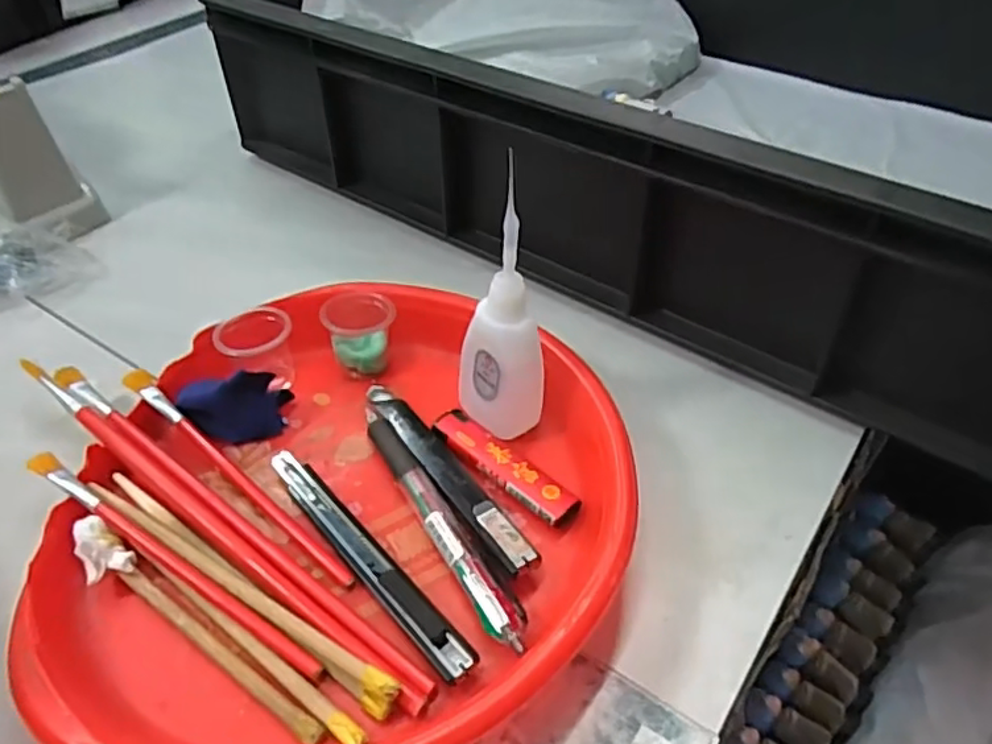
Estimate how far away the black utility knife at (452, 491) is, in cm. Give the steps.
Edge pixels: (373, 385), (526, 568)
Actual size across the line of sight ≈ 10.9 cm
Size in the image = √((526 − 373)² + (568 − 385)²) = 239 px
Focal length ≈ 740 px
Distance = focal length × actual size ÷ size in the image = 740 × 10.9 ÷ 239 = 33.7 cm
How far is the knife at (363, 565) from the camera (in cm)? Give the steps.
Edge pixels: (272, 456), (466, 674)
Actual size across the line of sight ≈ 12.1 cm
Size in the image = √((466 − 272)² + (674 − 456)²) = 292 px
Distance = focal length × actual size ÷ size in the image = 740 × 12.1 ÷ 292 = 30.7 cm
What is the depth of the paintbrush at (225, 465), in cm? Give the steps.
Edge pixels: (129, 372), (353, 583)
Actual size across the line of sight ≈ 14.0 cm
Size in the image = √((353 − 129)² + (583 − 372)²) = 308 px
Distance = focal length × actual size ÷ size in the image = 740 × 14.0 ÷ 308 = 33.6 cm
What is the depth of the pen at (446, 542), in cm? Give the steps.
Edge pixels: (368, 428), (525, 650)
Actual size across the line of sight ≈ 11.6 cm
Size in the image = √((525 − 368)² + (650 − 428)²) = 272 px
Distance = focal length × actual size ÷ size in the image = 740 × 11.6 ÷ 272 = 31.6 cm
